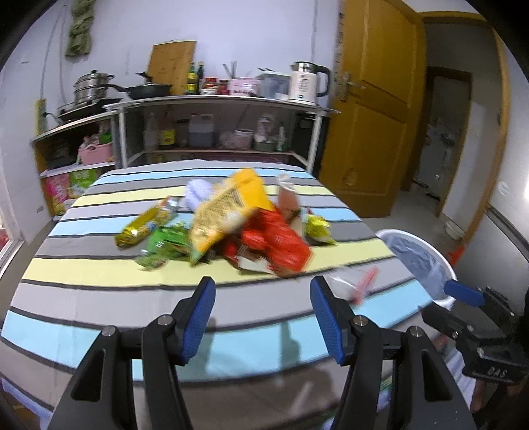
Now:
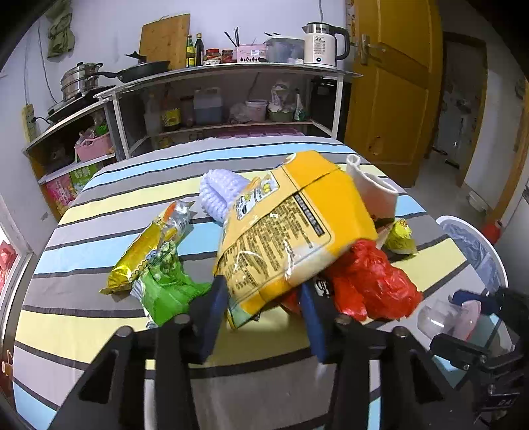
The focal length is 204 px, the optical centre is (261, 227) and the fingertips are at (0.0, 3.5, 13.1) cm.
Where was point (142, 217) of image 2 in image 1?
[143, 207]
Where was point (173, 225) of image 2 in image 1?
[166, 210]
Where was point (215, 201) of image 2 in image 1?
[194, 200]
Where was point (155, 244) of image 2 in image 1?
[153, 219]
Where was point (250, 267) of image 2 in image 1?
[204, 226]
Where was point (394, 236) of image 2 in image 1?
[311, 226]
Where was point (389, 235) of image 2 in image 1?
[307, 225]
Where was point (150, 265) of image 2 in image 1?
[150, 227]
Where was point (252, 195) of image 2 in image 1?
[214, 192]
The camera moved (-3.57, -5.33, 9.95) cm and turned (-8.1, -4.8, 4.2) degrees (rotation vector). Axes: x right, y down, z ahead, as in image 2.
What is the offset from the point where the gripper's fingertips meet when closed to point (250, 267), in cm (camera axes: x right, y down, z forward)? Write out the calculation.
Match in image 1: (204, 226)
Lens distortion: small
Corrected for the turn = (204, 226) rotated by (8.1, 4.8, -4.2) degrees = (221, 201)
Parallax in y = 201 - 267 = -66 px
Pixels from centre = 201 - 227 = -26 px
Depth = (focal length * move down - pixels from centre * move ahead) / parallax = (204 * (-5.33) - (-26) * 9.95) / (-66) = (-1087.32 - (-258.7)) / (-66) = -828.62 / (-66) = 12.6 cm
Right of the camera = (x - centre x) * depth / focal length = (250 - 261) * 12.6 / 204 = -0.7 cm
Down from the camera = (y - centre y) * depth / focal length = (267 - 227) * 12.6 / 204 = 2.5 cm
Offset = (right, down, depth) - fingertips = (-0.7, 2.5, 12.6) - (0.0, 3.5, 13.1) = (-0.7, -1.0, -0.5) cm
Is that point where the fingertips would close? maybe
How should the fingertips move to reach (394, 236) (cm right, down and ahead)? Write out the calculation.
Match in image 1: (311, 226)
Lens distortion: too large to triangulate
Estimated depth ~ 16.2 cm
Right of the camera ~ 12.5 cm
Down from the camera ~ 0.9 cm
Offset = (right, down, depth) - fingertips = (12.5, 0.9, 16.2) - (0.0, 3.5, 13.1) = (12.5, -2.6, 3.1) cm
Is that point where the fingertips would close? no
